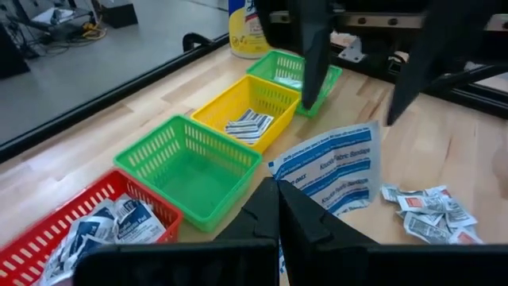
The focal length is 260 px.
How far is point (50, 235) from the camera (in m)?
0.259
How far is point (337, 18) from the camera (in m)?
0.185
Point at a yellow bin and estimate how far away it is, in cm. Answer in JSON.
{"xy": [252, 94], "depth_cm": 46.8}
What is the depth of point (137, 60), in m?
2.315
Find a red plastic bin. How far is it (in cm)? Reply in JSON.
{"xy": [25, 253], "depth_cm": 24.5}
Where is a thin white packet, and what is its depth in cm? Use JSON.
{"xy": [417, 203], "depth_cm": 32.9}
